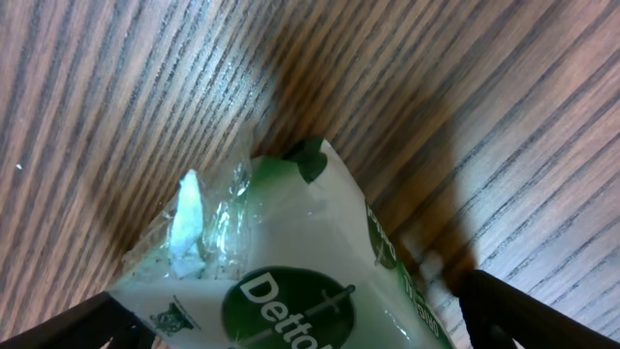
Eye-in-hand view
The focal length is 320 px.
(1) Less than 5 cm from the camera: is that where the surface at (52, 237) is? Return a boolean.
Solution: false
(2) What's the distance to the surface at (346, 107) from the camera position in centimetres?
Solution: 7
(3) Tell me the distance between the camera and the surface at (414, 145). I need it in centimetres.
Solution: 8
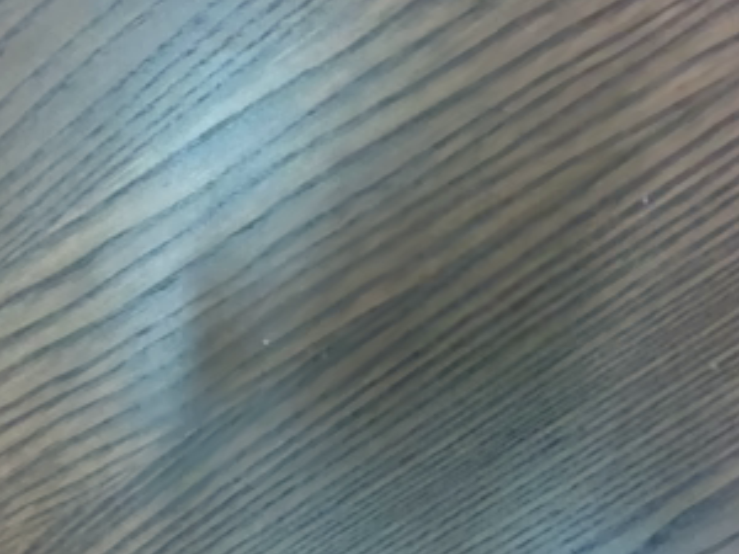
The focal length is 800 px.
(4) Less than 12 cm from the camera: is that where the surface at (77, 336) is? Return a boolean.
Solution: false
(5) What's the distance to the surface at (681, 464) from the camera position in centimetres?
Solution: 24
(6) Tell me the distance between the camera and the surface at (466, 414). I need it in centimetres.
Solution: 23
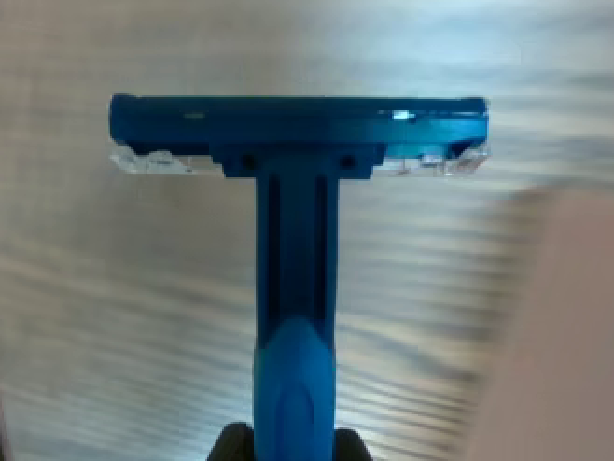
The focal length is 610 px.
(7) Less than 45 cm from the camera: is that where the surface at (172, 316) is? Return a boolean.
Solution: true
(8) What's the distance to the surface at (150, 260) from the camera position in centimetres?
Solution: 21
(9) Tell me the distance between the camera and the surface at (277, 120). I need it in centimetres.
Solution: 7
